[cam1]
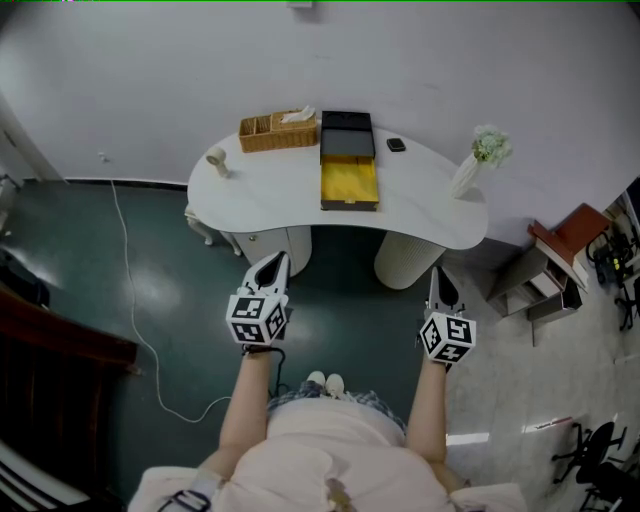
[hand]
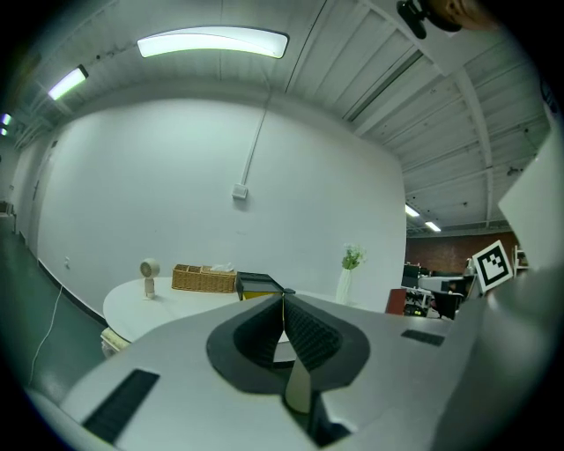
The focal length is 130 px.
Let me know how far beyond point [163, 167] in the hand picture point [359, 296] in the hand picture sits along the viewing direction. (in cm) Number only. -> 28.4
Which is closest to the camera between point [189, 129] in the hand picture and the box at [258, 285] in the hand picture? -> box at [258, 285] in the hand picture
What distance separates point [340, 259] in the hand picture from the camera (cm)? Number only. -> 101.8
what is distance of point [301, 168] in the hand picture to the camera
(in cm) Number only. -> 102.1
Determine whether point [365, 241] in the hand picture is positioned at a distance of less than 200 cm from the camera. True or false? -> True.
